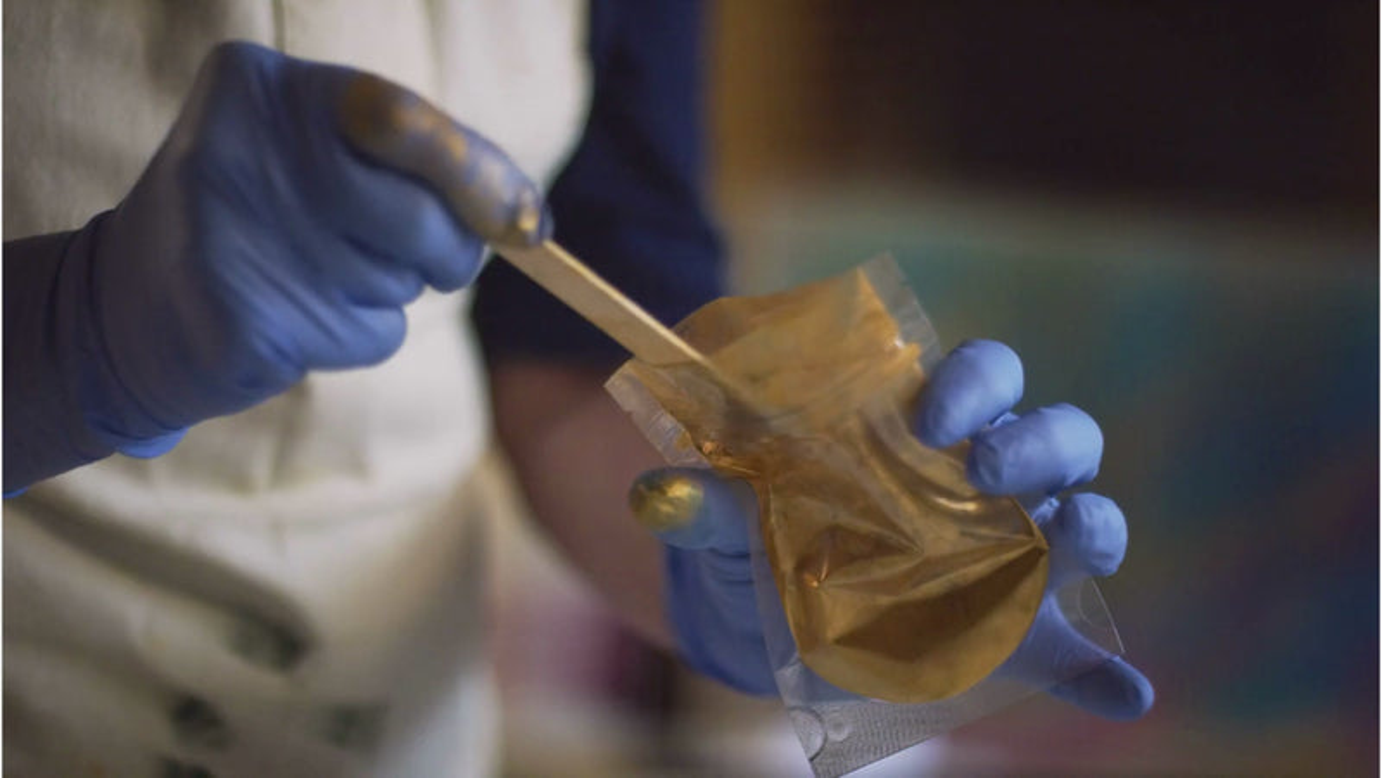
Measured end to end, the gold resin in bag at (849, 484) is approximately 0.105 m.
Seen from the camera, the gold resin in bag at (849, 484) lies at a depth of 0.381 m.
